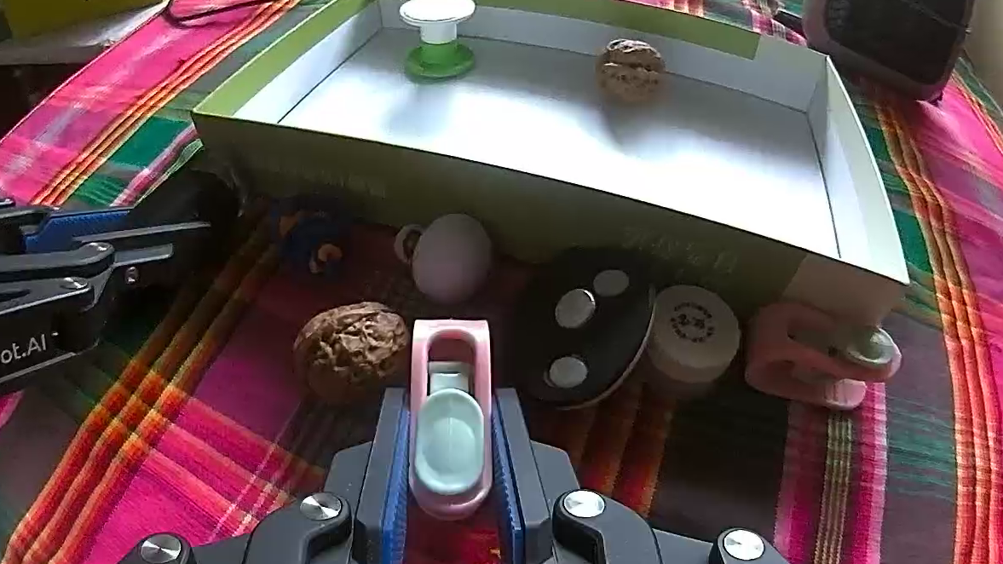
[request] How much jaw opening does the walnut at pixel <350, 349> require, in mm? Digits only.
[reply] 30
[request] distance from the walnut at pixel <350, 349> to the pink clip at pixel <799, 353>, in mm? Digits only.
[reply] 116
